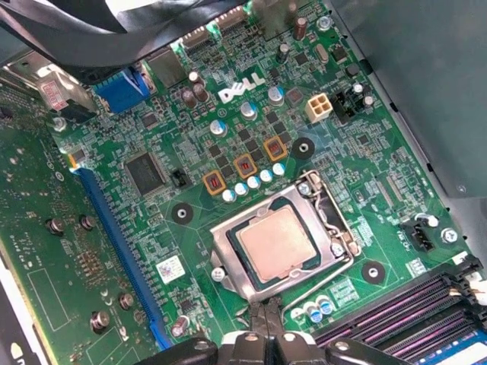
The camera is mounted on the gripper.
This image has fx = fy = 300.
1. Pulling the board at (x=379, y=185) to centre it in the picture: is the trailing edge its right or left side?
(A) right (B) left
(A) right
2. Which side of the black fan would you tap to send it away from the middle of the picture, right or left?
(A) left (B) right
(B) right
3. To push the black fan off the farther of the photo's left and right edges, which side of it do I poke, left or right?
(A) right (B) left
(B) left
